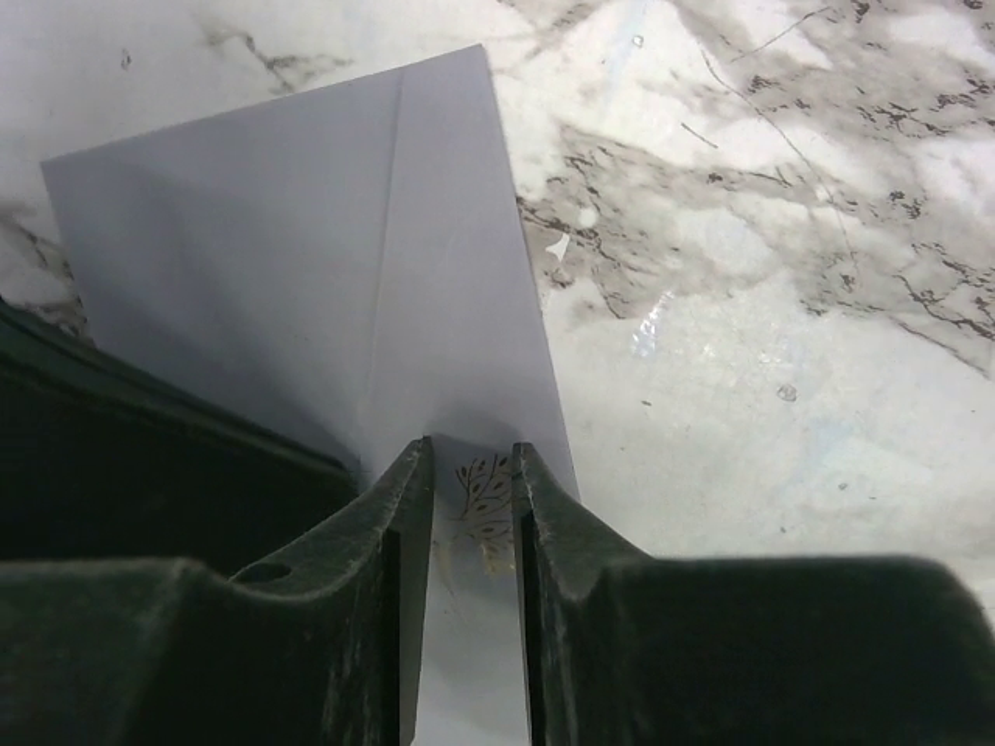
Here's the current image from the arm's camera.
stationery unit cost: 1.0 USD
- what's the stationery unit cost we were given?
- The stationery unit cost is 1.0 USD.
- Moving forward 8 centimetres along where it's aimed, does the hand stay short of the envelope @ [313, 233]?
- no
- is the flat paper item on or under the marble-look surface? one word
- On
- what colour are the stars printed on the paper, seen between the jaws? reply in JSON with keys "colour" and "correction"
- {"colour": null, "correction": "The print is a dark leafy branch pattern, not stars."}
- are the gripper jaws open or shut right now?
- The jaws are open, with a gap between them.
- Is the target, the envelope @ [313, 233], left or right of where the fingers are?
- left
